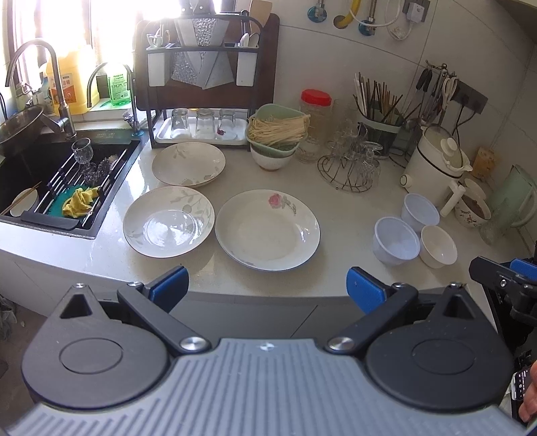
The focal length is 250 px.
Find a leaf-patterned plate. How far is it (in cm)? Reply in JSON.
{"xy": [168, 221], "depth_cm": 48.1}
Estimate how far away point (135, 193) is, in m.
0.525
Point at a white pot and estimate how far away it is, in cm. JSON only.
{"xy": [436, 164], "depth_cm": 56.0}
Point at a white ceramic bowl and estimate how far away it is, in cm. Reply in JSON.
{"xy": [438, 246], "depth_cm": 52.7}
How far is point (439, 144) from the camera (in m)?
0.578
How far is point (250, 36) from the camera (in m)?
0.482
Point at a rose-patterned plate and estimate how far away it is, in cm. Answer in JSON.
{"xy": [267, 230], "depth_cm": 50.0}
